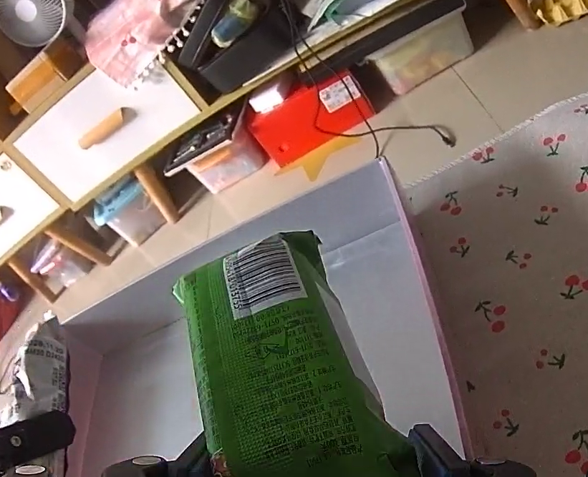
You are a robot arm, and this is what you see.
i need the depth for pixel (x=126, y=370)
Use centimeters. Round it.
34

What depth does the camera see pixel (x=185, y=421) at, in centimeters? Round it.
28

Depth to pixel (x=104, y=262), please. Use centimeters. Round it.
125

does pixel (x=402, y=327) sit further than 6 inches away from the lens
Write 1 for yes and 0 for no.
1

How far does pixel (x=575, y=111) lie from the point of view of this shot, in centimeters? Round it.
27

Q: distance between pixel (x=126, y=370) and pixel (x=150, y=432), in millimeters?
60

